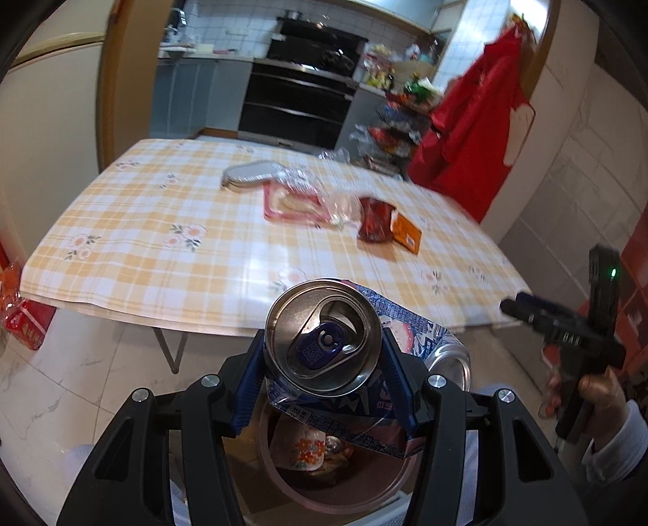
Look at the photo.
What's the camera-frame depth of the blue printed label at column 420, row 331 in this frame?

0.130 metres

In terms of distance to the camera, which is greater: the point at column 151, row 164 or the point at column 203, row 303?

The point at column 151, row 164

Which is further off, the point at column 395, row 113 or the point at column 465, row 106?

The point at column 395, row 113

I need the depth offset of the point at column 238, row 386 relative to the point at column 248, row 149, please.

-0.555 metres

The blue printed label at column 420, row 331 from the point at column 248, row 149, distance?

0.679 metres

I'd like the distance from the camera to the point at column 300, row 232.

0.424 metres

